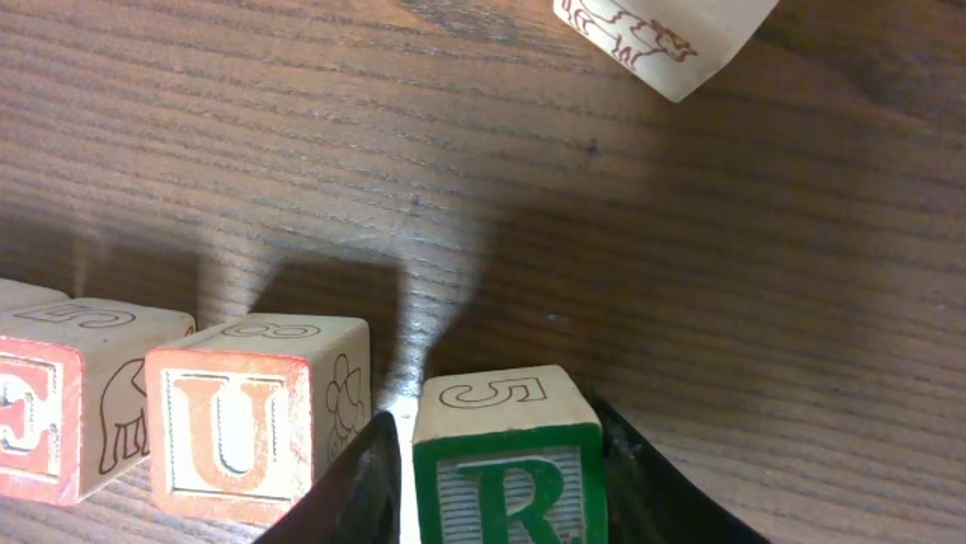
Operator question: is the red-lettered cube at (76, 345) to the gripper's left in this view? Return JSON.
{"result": true}
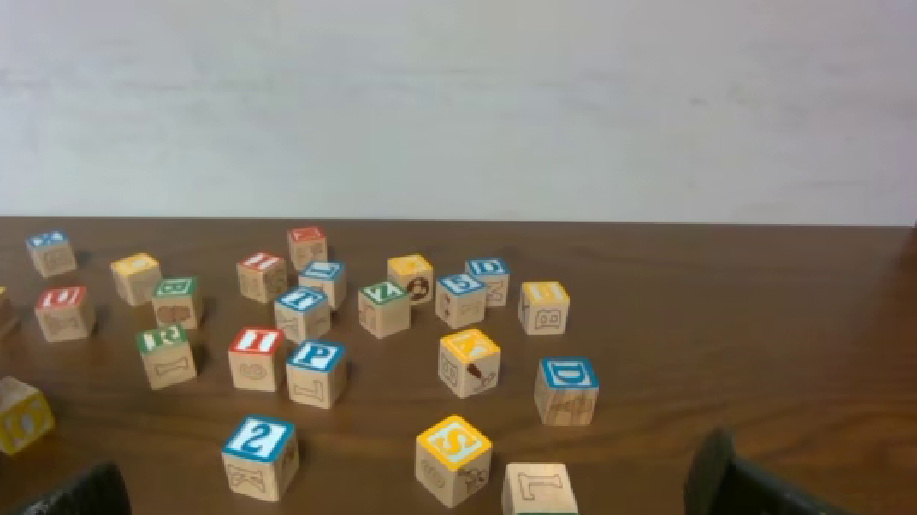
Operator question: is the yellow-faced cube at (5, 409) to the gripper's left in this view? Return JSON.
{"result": true}
